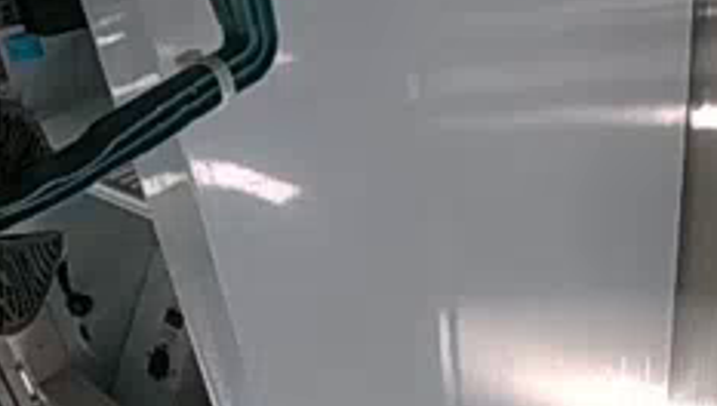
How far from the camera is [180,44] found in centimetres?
22.7

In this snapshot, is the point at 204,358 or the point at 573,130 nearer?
the point at 204,358

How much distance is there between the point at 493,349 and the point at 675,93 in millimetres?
259

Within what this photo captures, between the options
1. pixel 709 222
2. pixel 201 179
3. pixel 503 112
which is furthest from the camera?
pixel 709 222

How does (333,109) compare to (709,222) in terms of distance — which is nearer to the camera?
(333,109)

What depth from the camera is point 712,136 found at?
578mm

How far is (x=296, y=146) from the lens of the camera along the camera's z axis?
0.897ft

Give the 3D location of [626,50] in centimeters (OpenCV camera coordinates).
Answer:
(17.5, -10.0, 46.5)

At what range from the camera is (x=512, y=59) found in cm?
37.4

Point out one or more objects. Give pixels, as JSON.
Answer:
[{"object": "handle", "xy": [170, 106]}]

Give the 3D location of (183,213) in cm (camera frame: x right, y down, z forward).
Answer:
(-6.7, 0.4, 24.8)

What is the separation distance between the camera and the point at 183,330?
2.328 ft

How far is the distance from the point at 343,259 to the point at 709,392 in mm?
520

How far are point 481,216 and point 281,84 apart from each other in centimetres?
16.5

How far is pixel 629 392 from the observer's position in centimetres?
61.5

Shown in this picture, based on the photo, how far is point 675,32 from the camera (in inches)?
20.00

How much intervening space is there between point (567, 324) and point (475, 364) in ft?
0.374

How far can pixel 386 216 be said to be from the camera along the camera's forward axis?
324mm
